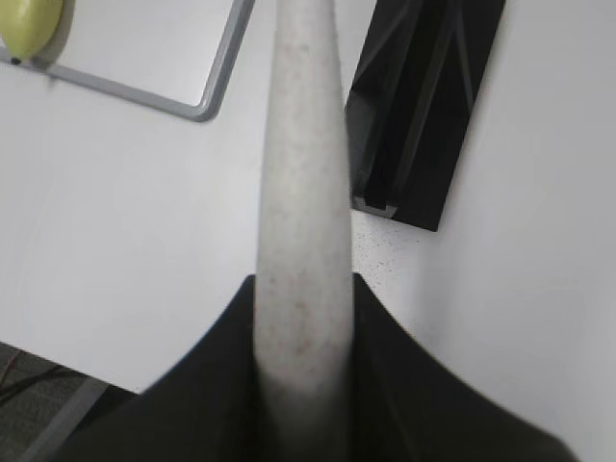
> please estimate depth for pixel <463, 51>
217 mm
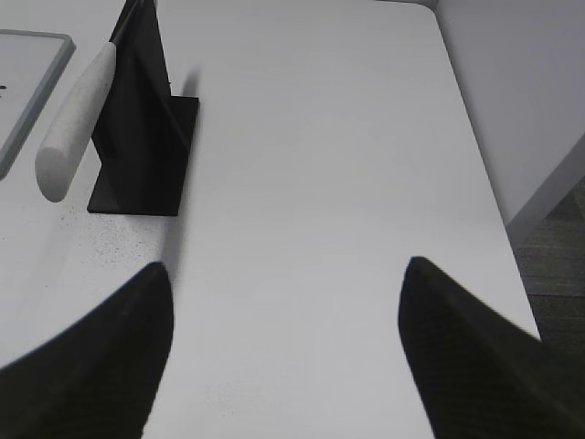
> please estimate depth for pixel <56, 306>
345 mm
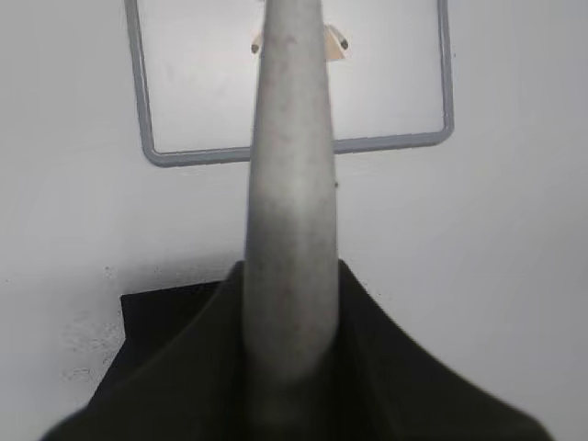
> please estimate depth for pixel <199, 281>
322 mm
